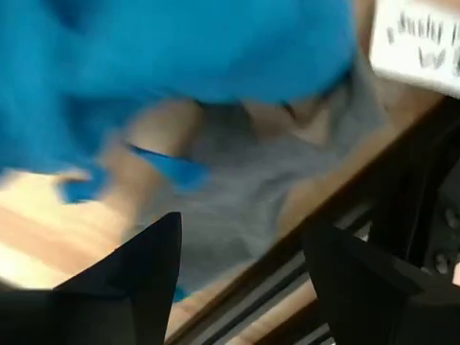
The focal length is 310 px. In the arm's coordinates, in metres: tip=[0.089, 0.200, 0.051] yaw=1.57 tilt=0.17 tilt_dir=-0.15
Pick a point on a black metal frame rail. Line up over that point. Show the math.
Black metal frame rail: at (444, 211)
Spot straight below the gripper: (240, 168)
Gap right in the picture ≈ 0.069 m
Gap up in the picture ≈ 0.007 m, after correcting for the viewing angle (in raw pixels, the point is below the landing spot)
Picture right, in the arm's axes = (cos(yaw), sin(yaw)) = (cos(1.57), sin(1.57)) = (0.001, 1.000)
Picture up, in the arm's axes = (-sin(yaw), cos(yaw)) = (-1.000, 0.001)
Move = gap right * picture right + gap up * picture up = 0.069 * (0.001, 1.000) + 0.007 * (-1.000, 0.001) = (-0.007, 0.069) m
Goal = tip + move = (0.089, 0.200) + (-0.007, 0.069) = (0.082, 0.269) m
Length of the move = sqrt((-0.007)^2 + 0.069^2) = 0.069 m
Already lined up (within 0.02 m)? 0.069 >= 0.02, so no
